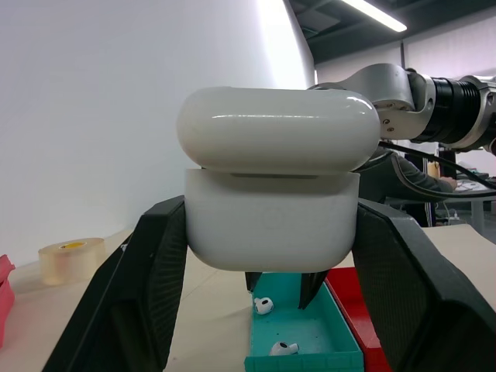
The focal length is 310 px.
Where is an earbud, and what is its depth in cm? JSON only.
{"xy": [281, 348], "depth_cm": 25.2}
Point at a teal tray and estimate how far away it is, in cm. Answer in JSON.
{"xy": [319, 329], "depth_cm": 29.5}
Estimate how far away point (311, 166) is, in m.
0.076
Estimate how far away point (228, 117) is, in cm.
7.2
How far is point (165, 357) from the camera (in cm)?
7.2
